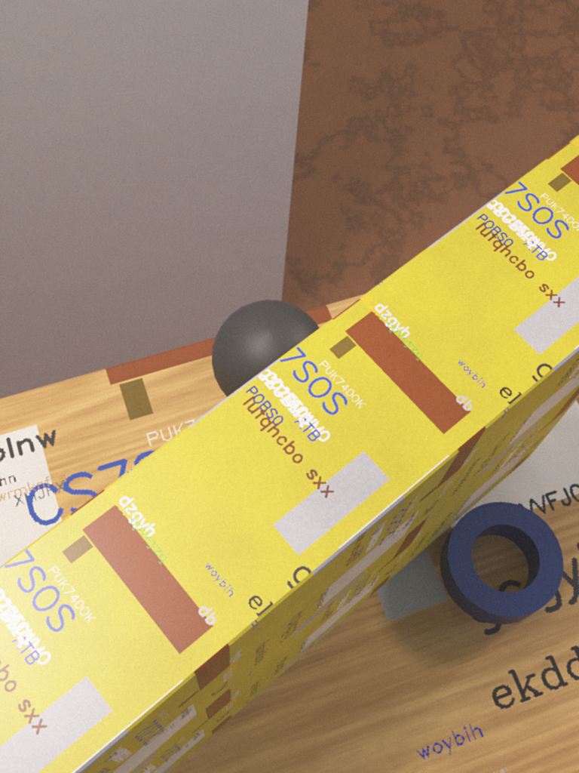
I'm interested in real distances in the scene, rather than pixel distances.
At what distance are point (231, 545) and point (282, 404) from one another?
0.141ft

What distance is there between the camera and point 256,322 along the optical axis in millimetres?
446

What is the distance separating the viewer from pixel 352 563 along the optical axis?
296 mm

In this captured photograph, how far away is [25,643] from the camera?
9.48 inches

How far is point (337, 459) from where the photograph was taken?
26.5 centimetres

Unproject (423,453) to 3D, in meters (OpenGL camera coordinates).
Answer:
(0.037, -0.019, -0.267)

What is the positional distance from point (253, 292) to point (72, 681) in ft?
3.12

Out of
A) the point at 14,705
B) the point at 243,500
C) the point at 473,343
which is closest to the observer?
the point at 14,705

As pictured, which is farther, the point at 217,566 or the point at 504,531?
the point at 504,531

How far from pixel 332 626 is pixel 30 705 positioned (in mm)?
218

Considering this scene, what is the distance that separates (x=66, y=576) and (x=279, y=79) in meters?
0.67

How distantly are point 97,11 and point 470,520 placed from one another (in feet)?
1.57

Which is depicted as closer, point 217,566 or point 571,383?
point 217,566

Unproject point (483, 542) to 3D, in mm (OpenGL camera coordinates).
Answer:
(94, -76, -466)

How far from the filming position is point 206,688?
0.28 m

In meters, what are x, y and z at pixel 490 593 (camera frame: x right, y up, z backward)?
(0.092, -0.094, -0.437)

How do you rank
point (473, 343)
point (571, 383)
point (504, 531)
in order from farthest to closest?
point (504, 531)
point (571, 383)
point (473, 343)

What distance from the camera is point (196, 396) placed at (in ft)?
1.60

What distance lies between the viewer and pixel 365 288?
132.4 cm

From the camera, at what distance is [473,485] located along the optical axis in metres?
0.38

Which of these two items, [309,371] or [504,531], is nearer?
[309,371]

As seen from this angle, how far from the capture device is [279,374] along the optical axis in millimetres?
275

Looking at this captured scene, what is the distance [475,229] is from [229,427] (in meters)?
0.10
